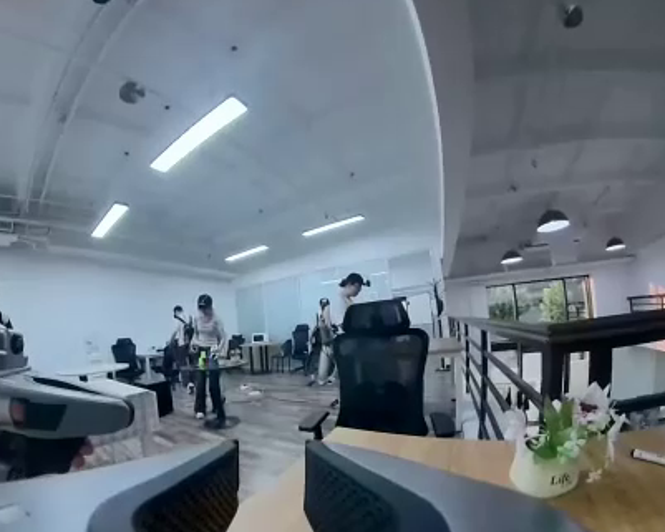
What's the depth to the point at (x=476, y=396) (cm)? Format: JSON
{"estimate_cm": 209}
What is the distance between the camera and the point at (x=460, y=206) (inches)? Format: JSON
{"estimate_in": 106}
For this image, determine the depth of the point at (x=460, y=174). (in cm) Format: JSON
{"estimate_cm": 206}
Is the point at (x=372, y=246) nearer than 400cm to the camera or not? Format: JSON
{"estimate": false}
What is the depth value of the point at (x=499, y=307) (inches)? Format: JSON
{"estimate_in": 229}
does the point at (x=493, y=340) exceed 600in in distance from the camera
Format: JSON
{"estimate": false}
